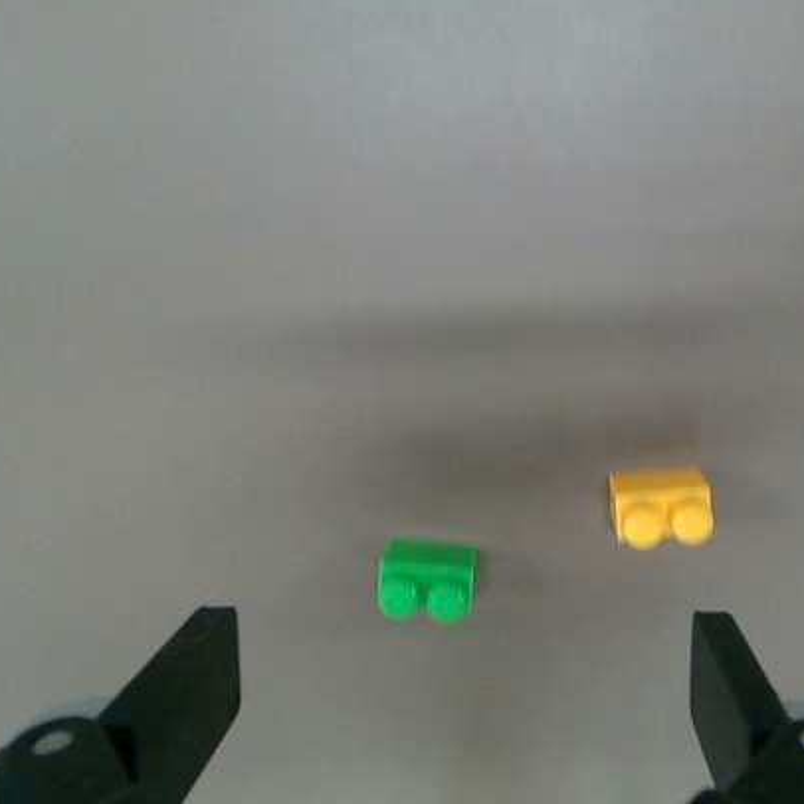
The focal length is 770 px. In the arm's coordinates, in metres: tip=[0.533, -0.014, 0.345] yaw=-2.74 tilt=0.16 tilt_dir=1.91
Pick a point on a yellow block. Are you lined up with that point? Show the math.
Yellow block: pixel (658, 505)
Where the gripper would land: (506, 299)
Error right in the image ~ 0.096 m
Error up in the image ~ -0.130 m
Image right, in the arm's axes = (cos(yaw), sin(yaw)) = (cos(-2.74), sin(-2.74)) = (-0.920, -0.391)
Image up, in the arm's axes = (-sin(yaw), cos(yaw)) = (0.391, -0.920)
Move = error right * image right + error up * image up = 0.096 * (-0.920, -0.391) + (-0.130) * (0.391, -0.920) = (-0.139, 0.082) m
New position = tip + move = (0.533, -0.014) + (-0.139, 0.082) = (0.394, 0.068) m
Distance to move = sqrt((-0.139)**2 + 0.082**2) = 0.161 m
Lined up (within 0.02 m)? 0.161 >= 0.02, so no
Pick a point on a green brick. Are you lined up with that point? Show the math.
Green brick: pixel (424, 575)
Where the gripper would land: (506, 299)
Error right in the image ~ -0.058 m
Error up in the image ~ -0.177 m
Image right, in the arm's axes = (cos(yaw), sin(yaw)) = (cos(-2.74), sin(-2.74)) = (-0.920, -0.391)
Image up, in the arm's axes = (-sin(yaw), cos(yaw)) = (0.391, -0.920)
Move = error right * image right + error up * image up = -0.058 * (-0.920, -0.391) + (-0.177) * (0.391, -0.920) = (-0.016, 0.186) m
New position = tip + move = (0.533, -0.014) + (-0.016, 0.186) = (0.517, 0.172) m
Distance to move = sqrt((-0.016)**2 + 0.186**2) = 0.187 m
Lined up (within 0.02 m)? 0.187 >= 0.02, so no
